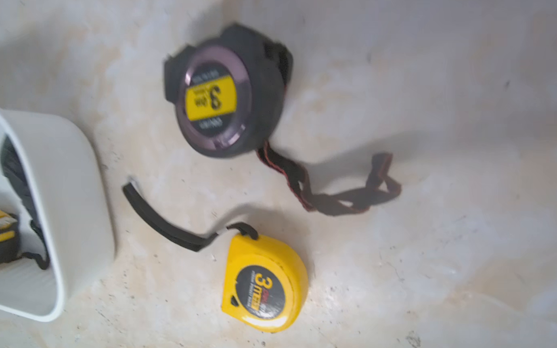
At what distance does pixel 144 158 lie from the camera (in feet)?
0.673

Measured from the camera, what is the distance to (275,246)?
0.561 ft

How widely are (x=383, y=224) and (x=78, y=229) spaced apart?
213mm

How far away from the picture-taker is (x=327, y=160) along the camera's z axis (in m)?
0.170

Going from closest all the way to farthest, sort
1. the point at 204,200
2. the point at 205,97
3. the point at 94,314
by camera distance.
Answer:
the point at 205,97
the point at 204,200
the point at 94,314

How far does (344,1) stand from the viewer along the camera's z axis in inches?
6.16

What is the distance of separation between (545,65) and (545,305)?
0.107 meters

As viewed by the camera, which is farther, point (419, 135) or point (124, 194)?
point (124, 194)

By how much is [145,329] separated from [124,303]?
0.107ft

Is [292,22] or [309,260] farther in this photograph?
[309,260]

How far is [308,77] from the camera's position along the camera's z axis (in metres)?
0.166

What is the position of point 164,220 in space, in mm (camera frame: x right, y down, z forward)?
(-95, 36, 209)

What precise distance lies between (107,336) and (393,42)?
0.353 meters

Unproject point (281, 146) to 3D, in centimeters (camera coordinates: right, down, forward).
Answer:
(0.0, -1.5, 17.6)

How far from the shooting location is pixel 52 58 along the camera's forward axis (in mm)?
213

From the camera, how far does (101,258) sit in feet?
0.674

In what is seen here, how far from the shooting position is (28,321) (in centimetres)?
30.5

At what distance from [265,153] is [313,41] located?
0.061m

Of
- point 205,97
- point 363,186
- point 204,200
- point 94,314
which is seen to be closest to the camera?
point 205,97

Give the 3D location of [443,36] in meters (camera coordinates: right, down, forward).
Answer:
(0.073, -0.057, 0.149)

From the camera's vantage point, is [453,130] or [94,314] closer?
[453,130]

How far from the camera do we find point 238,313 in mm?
176

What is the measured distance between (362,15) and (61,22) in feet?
0.717
